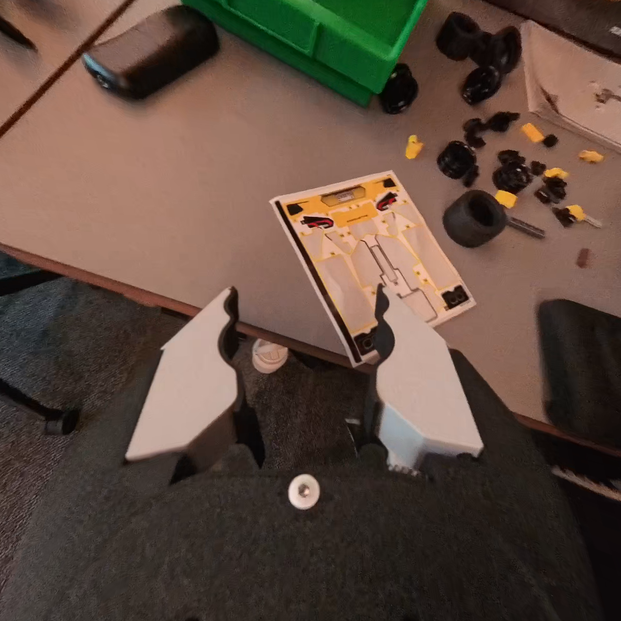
Q: How far off is point column 404, row 322 from whoever took this picture?
A: 4.1 inches.
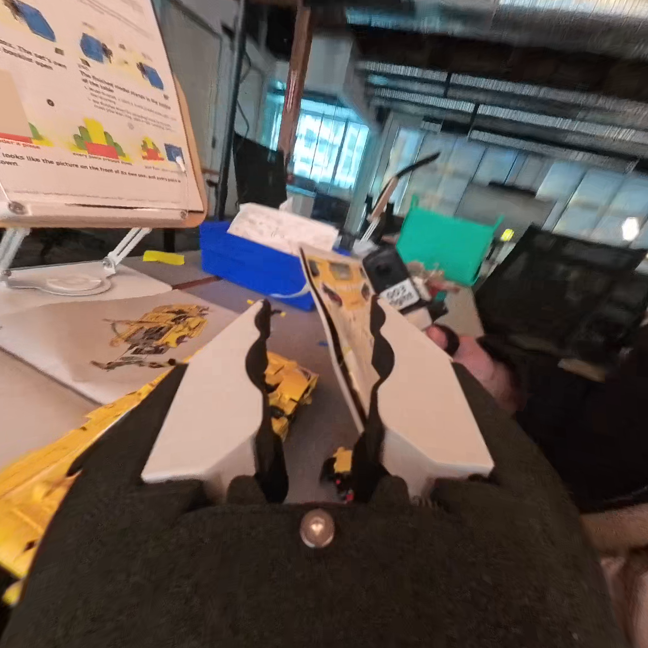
Q: How far off is the white label at pixel column 402, row 294 from whoever took this picture?
A: 13.8 inches.
